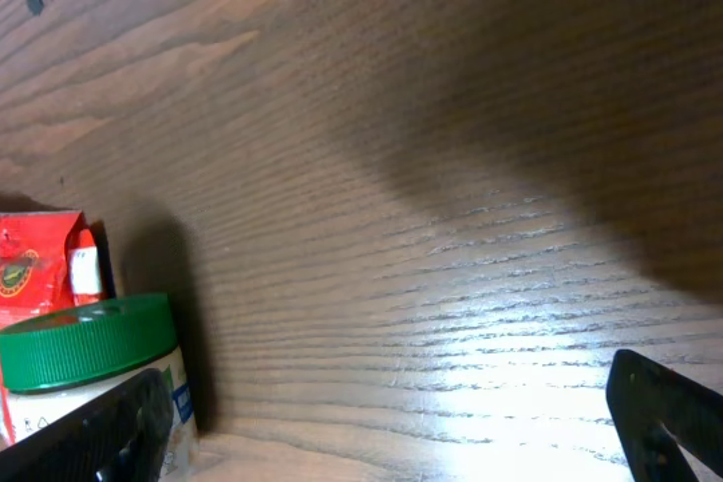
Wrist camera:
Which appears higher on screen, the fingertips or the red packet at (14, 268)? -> the red packet at (14, 268)
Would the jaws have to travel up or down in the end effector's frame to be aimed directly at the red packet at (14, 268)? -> down
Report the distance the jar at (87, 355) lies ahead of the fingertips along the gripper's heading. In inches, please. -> 2.4 in
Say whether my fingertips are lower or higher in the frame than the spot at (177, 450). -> higher
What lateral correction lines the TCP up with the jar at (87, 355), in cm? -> left by 11.4 cm
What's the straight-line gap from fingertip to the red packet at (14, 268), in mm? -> 245 mm
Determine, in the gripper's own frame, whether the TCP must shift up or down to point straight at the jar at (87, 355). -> down
